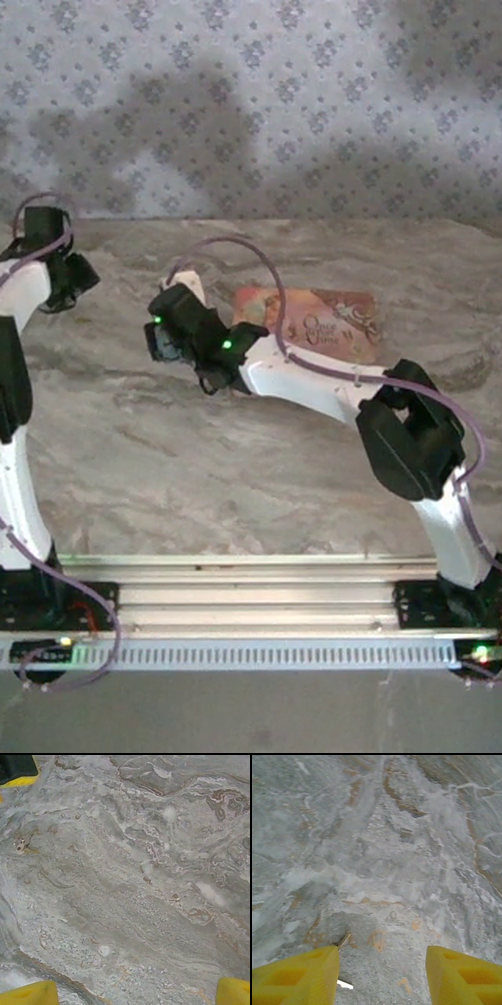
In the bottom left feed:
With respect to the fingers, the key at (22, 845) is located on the left.
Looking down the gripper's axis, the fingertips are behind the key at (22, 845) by 0.233 metres.
